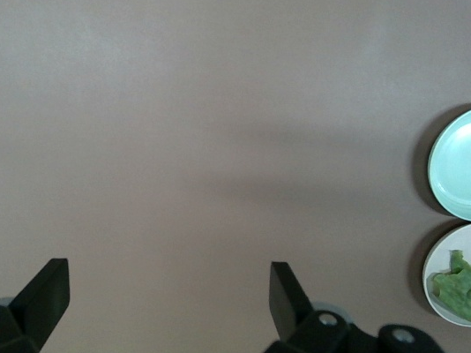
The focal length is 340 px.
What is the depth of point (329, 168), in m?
0.57
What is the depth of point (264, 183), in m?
0.58
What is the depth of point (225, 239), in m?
0.59
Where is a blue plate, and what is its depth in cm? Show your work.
Location: (450, 156)
Endpoints: (449, 124), (449, 211)
Span in pixels = 211 - 124 = 87 px
Actual span ≈ 14.6 cm
Distance = focal length · actual span / span in pixels = 340 · 14.6 / 87 = 57.1 cm
